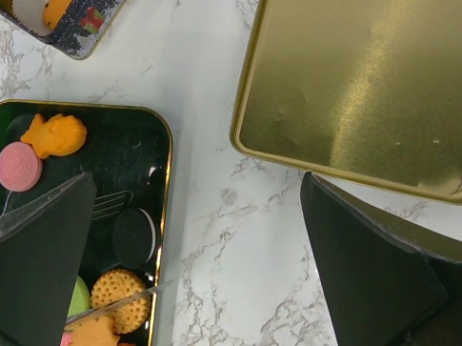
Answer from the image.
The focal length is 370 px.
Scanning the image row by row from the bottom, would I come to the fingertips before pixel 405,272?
No.
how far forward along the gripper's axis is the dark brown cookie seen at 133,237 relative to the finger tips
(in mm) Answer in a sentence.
Measured along the approach axis, the fingertips are short of the dark brown cookie seen at 133,237 by 42 mm.
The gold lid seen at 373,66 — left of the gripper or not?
no
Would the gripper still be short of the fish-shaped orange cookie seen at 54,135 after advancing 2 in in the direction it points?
yes
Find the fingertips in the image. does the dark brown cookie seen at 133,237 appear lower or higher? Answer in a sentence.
In the image, the dark brown cookie seen at 133,237 appears lower than the fingertips.
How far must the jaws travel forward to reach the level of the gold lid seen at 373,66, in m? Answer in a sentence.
The along-axis distance from the fingertips to the gold lid seen at 373,66 works out to 0.14 m.
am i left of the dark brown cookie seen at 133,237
no
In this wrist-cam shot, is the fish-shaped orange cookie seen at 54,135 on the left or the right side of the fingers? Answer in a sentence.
With the gripper as reference, the fish-shaped orange cookie seen at 54,135 sits to the left.
